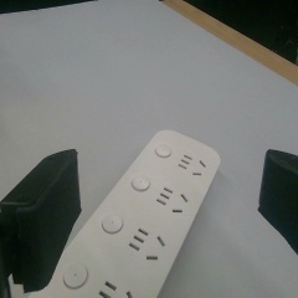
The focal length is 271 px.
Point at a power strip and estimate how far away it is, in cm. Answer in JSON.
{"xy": [138, 217], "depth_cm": 20.4}
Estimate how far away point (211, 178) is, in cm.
23.6
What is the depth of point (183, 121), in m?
0.335
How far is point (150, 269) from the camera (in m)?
0.179
